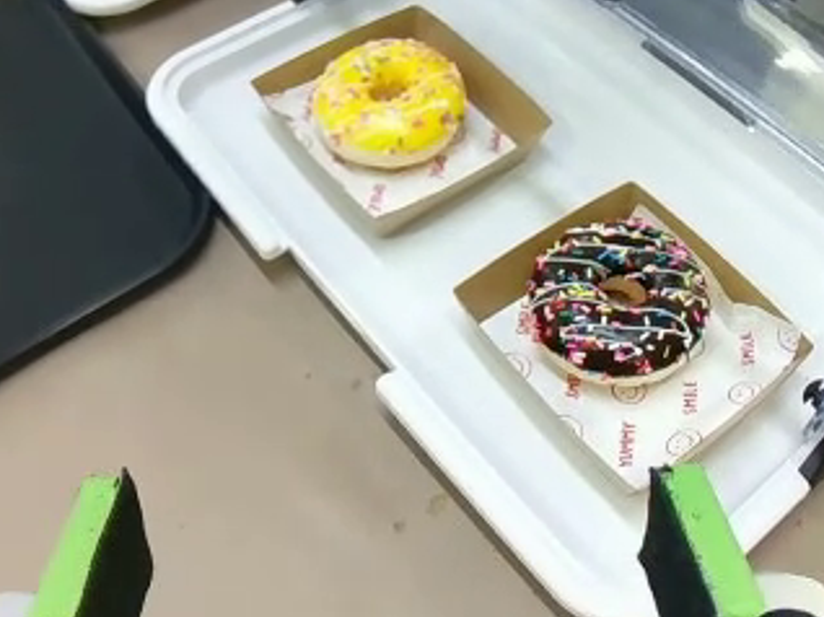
[request] Exchanging the sprinkled chocolate donut at <618, 304> with the yellow donut at <387, 104>, does the yellow donut at <387, 104> travel toward the image's right or left side?
[reply] right
[request] If this photo were rotated 90 degrees clockwise, would the yellow donut at <387, 104> be above or below the sprinkled chocolate donut at <618, 304>?
[reply] above
